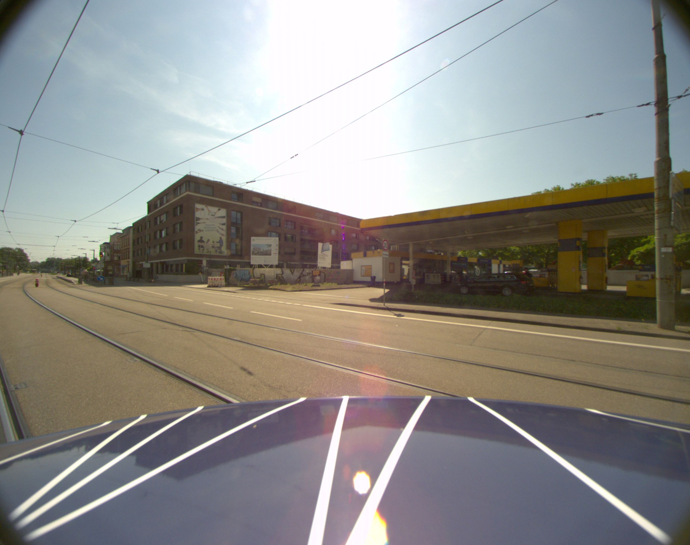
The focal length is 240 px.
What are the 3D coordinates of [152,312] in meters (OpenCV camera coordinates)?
(-8.06, 1.55, 10.07)

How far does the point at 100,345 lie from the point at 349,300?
1163 cm

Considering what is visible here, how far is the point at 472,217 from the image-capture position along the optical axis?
14.1 metres

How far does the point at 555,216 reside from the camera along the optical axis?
13647 millimetres

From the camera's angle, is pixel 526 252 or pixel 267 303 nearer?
pixel 267 303

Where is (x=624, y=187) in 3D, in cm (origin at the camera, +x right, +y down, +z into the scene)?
(1200, -379, 1043)

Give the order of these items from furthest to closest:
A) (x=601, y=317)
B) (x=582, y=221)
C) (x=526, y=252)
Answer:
(x=526, y=252) > (x=582, y=221) > (x=601, y=317)

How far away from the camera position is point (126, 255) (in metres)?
72.1

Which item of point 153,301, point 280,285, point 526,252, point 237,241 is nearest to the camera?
point 153,301

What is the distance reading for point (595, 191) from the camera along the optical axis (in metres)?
11.0

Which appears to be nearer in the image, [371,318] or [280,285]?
[371,318]

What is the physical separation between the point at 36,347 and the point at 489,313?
13.4m

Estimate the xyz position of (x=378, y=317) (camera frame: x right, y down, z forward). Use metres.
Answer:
(1.24, 1.63, 9.33)

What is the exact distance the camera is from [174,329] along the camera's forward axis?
7.12 meters

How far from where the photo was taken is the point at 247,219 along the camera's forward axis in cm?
4576

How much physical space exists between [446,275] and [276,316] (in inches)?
1009

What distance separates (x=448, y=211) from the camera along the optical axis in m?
14.8

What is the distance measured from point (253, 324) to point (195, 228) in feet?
130

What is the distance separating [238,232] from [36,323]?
40.7 meters

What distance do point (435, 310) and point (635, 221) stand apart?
1524 centimetres

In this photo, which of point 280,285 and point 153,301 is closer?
point 153,301

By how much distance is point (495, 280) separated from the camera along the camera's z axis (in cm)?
1604

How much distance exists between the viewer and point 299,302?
15.0 meters
